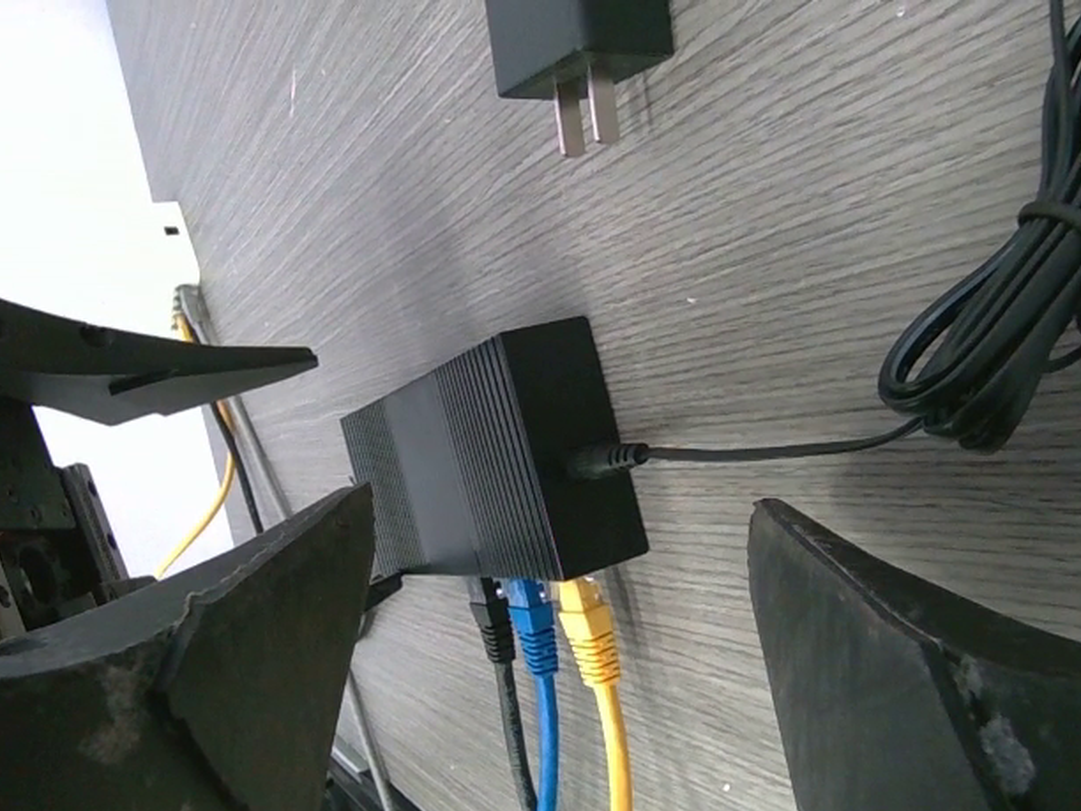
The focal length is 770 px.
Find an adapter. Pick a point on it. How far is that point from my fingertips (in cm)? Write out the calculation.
Where the fingertips would meet: at (552, 513), depth ≈ 14.9 cm
Adapter: at (461, 442), depth ≈ 22.5 cm
Forward = object depth - fingertip depth = 22.5 - 14.9 = 7.6 cm
Right of the fingertips ≈ -2.8 cm
Down from the fingertips ≈ -1.2 cm
Total distance = √(forward² + right² + down²) = √(7.6² + (-2.8)² + (-1.2)²) = 8.2 cm
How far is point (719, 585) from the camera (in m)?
0.186
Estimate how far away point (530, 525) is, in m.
0.203
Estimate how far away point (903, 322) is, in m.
0.134
